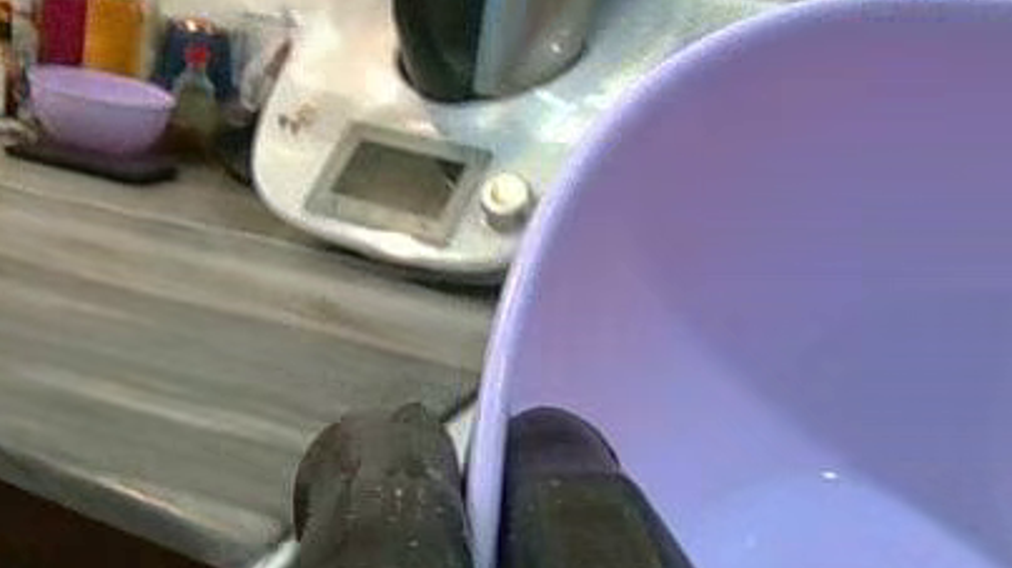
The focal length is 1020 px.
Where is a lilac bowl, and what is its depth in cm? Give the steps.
Pixel: (88, 108)
Edge pixels: (31, 97), (166, 124)
Span in pixels = √((166 − 31)² + (124 − 97)²) = 138 px
Real span ≈ 12.8 cm
Distance from the camera = focal length × real span ÷ span in pixels = 1020 × 12.8 ÷ 138 = 94.6 cm
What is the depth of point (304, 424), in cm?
44.7
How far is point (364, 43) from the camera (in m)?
0.813
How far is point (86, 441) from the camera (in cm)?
39.7
